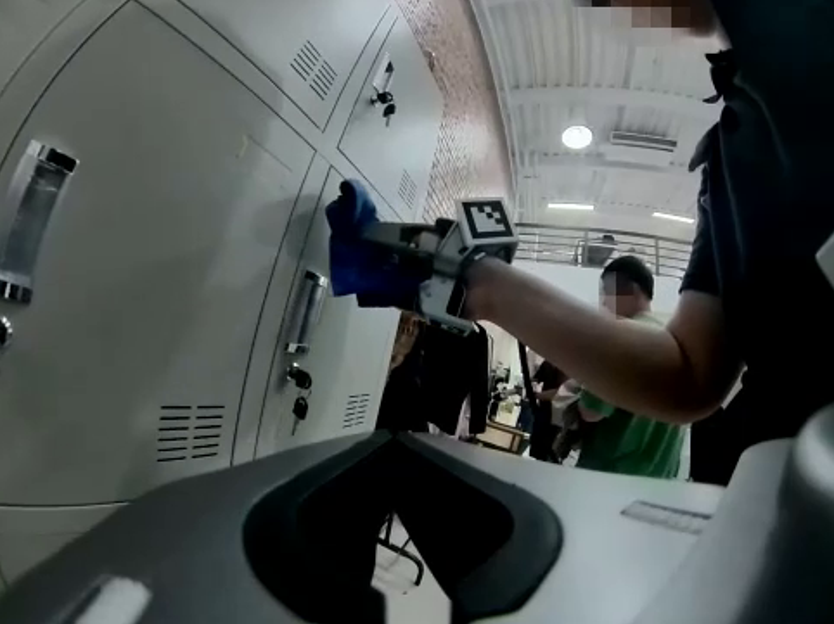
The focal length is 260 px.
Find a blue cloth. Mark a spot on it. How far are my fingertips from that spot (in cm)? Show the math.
Where the fingertips would meet: at (409, 428), depth ≈ 11.0 cm
Blue cloth: at (369, 272), depth ≈ 30.7 cm
Ahead = object depth - fingertip depth = 30.7 - 11.0 = 19.7 cm
Right of the fingertips ≈ -3.4 cm
Down from the fingertips ≈ -9.7 cm
Straight-line distance = √(ahead² + right² + down²) = √(19.7² + (-3.4)² + (-9.7)²) = 22.2 cm
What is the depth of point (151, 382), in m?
0.173
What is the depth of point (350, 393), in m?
0.440
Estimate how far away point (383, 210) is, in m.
0.446
